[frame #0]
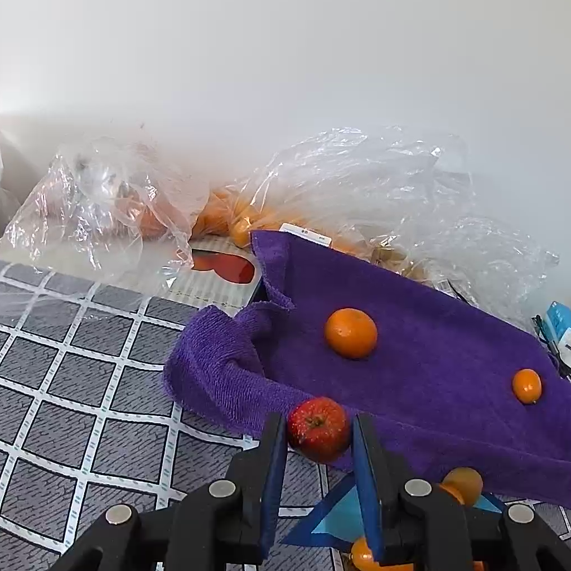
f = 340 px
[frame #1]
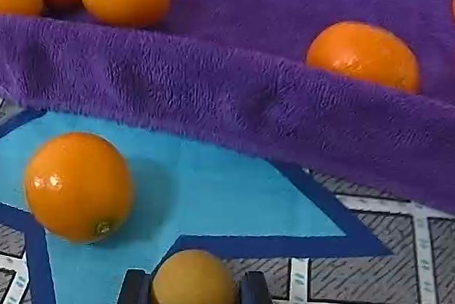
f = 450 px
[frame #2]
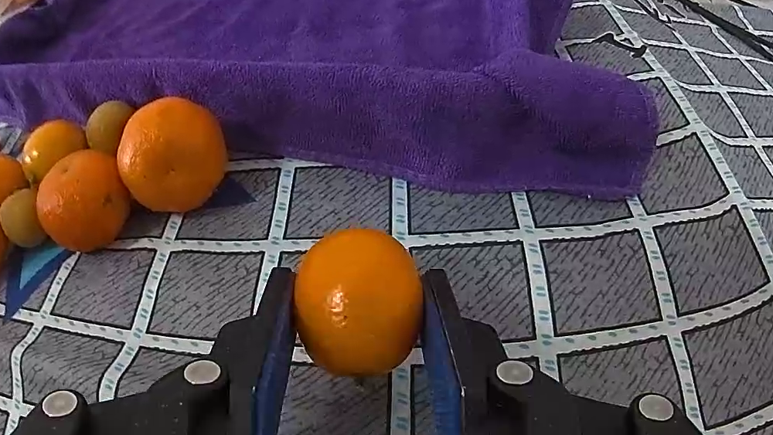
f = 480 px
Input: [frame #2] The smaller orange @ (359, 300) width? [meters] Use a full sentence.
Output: The breadth of the smaller orange @ (359, 300) is about 0.028 meters.
